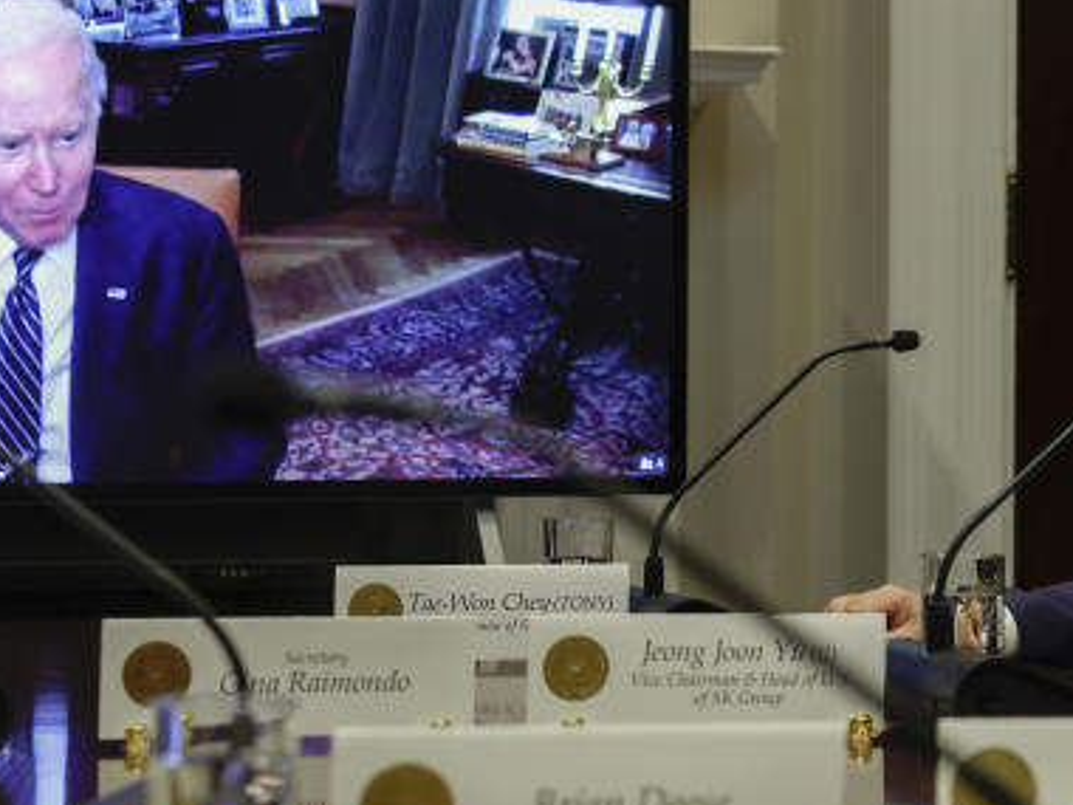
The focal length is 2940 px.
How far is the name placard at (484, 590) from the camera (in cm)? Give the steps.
Endpoints: (333, 596), (633, 590)
Actual size ≈ 28.5 cm
Apparent size = sqrt((633 - 333)^2 + (596 - 590)^2) = 300 px
Distance = focal length * actual size / apparent size = 2940 * 28.5 / 300 = 279.3 cm
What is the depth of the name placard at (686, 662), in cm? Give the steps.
Endpoints: (527, 671), (885, 664)
Actual size ≈ 29.2 cm
Apparent size = sqrt((885 - 527)^2 + (671 - 664)^2) = 358 px
Distance = focal length * actual size / apparent size = 2940 * 29.2 / 358 = 239.8 cm
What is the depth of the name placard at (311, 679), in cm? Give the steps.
Endpoints: (97, 682), (472, 675)
Actual size ≈ 30.9 cm
Apparent size = sqrt((472 - 97)^2 + (682 - 675)^2) = 375 px
Distance = focal length * actual size / apparent size = 2940 * 30.9 / 375 = 242.3 cm
